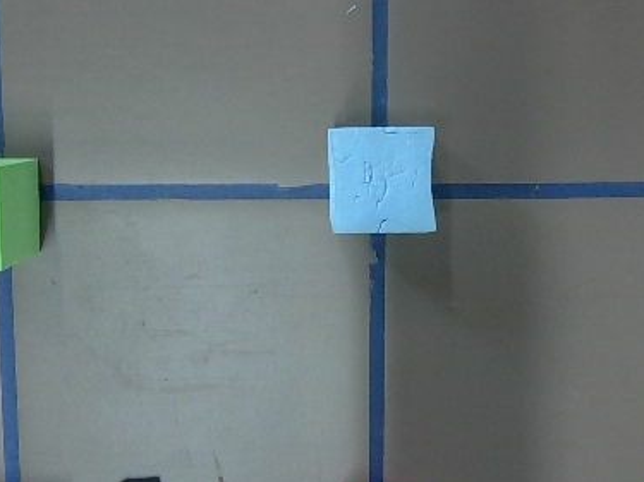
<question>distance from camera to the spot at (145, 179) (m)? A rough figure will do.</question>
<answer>~0.51 meters</answer>
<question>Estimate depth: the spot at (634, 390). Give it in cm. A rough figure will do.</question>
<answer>~53 centimeters</answer>
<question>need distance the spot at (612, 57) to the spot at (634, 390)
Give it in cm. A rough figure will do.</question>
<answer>~22 centimeters</answer>
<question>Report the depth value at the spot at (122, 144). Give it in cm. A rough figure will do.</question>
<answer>~51 centimeters</answer>
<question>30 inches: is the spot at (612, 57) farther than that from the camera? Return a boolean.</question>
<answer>false</answer>
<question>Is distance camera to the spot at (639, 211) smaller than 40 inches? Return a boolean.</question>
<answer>true</answer>
